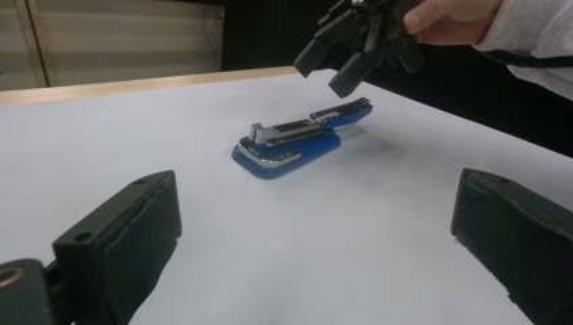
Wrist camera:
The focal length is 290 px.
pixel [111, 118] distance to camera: 0.317 meters
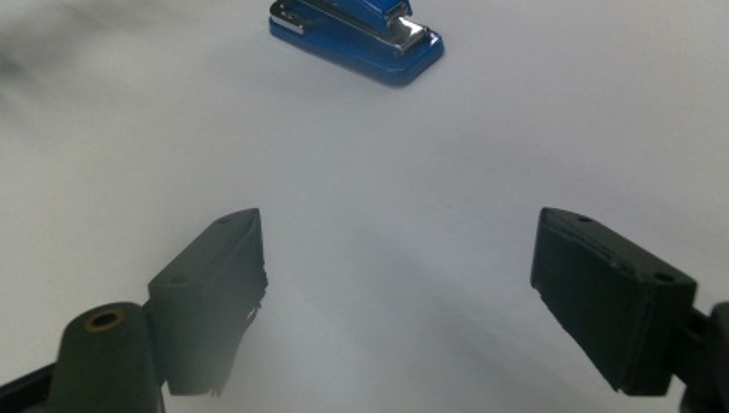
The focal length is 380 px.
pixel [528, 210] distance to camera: 0.166 meters
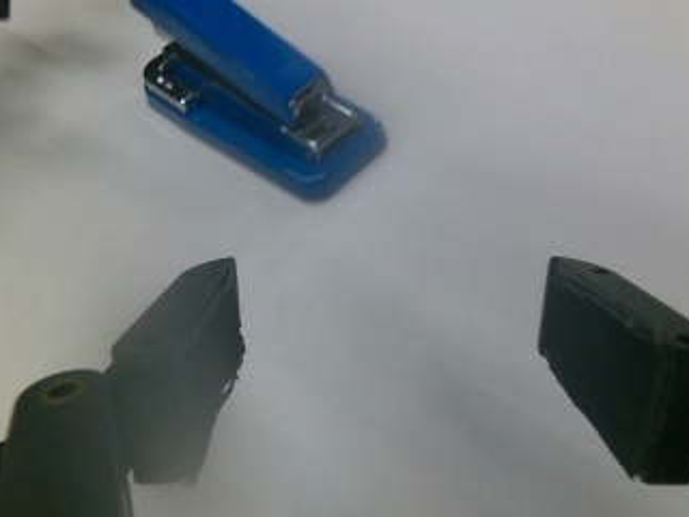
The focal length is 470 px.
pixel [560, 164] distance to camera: 0.185 meters
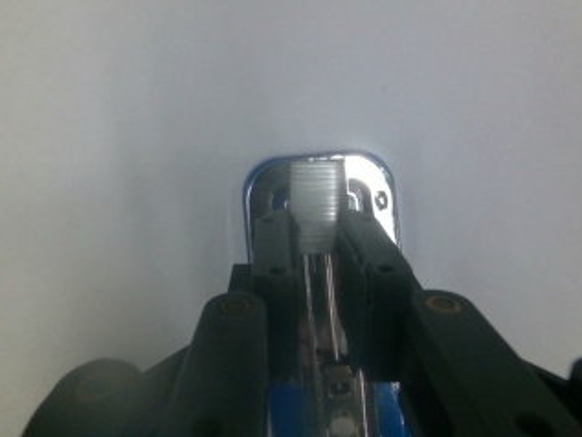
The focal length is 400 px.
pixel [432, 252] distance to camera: 0.157 meters
